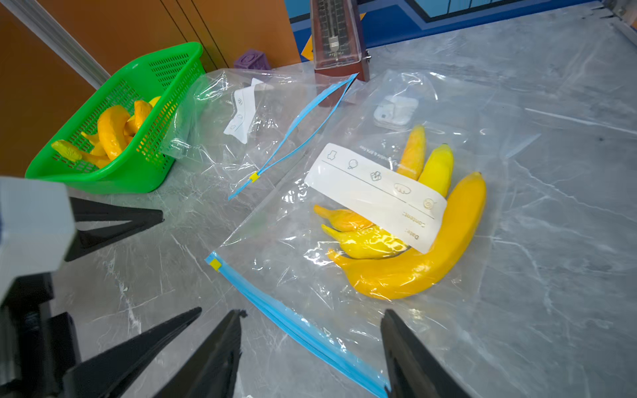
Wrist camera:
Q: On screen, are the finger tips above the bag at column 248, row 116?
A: no
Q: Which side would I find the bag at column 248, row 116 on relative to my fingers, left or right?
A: left
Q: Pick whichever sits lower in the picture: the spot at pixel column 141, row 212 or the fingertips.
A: the fingertips
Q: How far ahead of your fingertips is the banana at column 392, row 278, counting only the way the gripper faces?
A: 10.3 centimeters
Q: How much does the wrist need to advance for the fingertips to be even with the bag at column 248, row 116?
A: 36.1 centimeters
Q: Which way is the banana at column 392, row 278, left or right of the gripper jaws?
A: right
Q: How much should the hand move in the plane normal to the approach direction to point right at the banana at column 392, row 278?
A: right by 8.0 centimeters and down by 8.2 centimeters
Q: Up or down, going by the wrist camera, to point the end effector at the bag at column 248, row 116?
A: up
